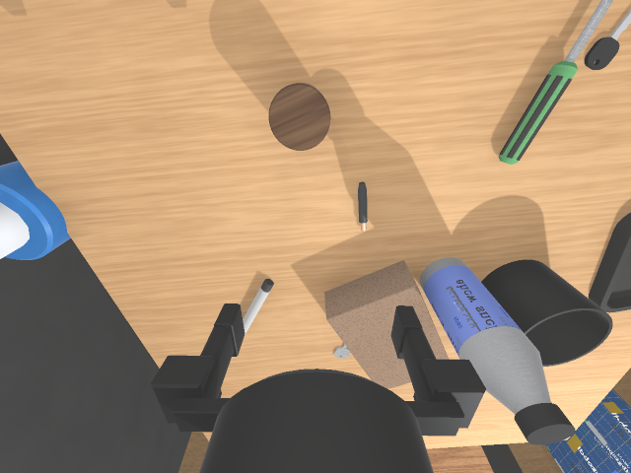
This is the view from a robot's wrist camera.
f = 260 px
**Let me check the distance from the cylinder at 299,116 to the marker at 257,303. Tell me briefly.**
About 22.1 cm.

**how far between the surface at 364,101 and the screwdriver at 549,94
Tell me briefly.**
Around 14.2 cm, point to point.

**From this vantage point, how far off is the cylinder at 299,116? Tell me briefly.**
Approximately 18.2 cm.

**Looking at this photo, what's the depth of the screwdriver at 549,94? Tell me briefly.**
Close to 20.4 cm.

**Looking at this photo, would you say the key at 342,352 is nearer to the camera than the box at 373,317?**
No

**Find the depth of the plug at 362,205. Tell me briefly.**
About 25.8 cm.

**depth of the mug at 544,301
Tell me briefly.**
I'd say 25.8 cm.

